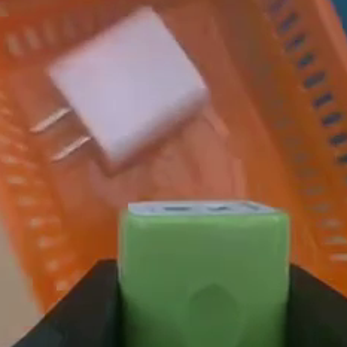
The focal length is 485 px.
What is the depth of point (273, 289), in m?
0.09
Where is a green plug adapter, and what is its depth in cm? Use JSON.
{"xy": [206, 310], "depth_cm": 9.0}
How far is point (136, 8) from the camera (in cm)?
19.0
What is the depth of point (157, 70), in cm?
16.8
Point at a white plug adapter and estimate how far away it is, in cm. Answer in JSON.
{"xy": [129, 82], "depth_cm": 16.7}
